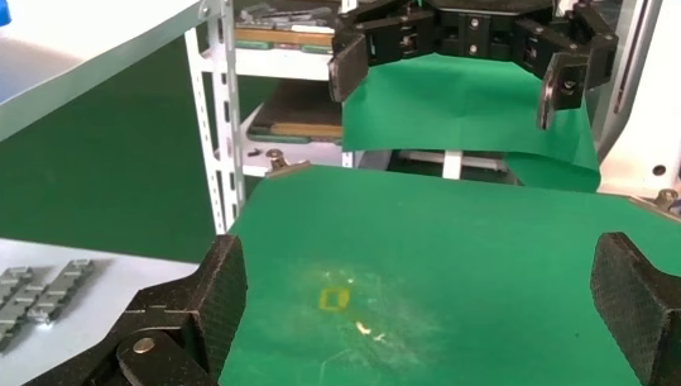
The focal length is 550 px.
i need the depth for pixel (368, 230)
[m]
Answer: 0.689 m
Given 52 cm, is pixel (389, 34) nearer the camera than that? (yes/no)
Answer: yes
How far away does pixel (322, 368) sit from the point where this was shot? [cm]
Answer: 50.6 cm
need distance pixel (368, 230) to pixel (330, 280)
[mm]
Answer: 105 mm
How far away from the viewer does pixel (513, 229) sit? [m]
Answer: 0.697 m
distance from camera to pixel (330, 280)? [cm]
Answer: 60.8 cm
